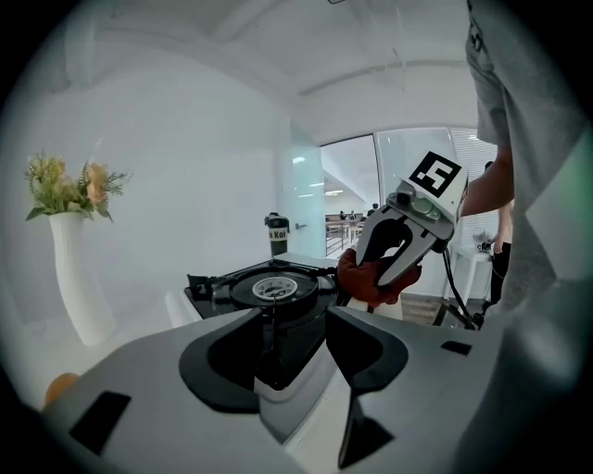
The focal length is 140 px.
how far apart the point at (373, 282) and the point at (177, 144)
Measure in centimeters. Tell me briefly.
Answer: Measured in 3D, the distance from the point at (373, 282) to the point at (177, 144) is 118.8 cm.
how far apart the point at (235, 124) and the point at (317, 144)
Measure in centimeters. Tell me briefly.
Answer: Measured in 3D, the distance from the point at (235, 124) to the point at (317, 144) is 150.0 cm.
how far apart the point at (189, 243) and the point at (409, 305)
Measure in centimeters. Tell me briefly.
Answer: Measured in 3D, the distance from the point at (189, 243) to the point at (409, 305) is 240.2 cm.
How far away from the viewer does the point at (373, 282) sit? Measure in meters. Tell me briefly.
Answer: In camera coordinates, the point at (373, 282) has a depth of 0.161 m.
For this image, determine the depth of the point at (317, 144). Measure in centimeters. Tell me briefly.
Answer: The depth of the point at (317, 144) is 202.8 cm.
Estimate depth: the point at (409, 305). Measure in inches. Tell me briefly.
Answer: The point at (409, 305) lies at roughly 55.8 in from the camera.
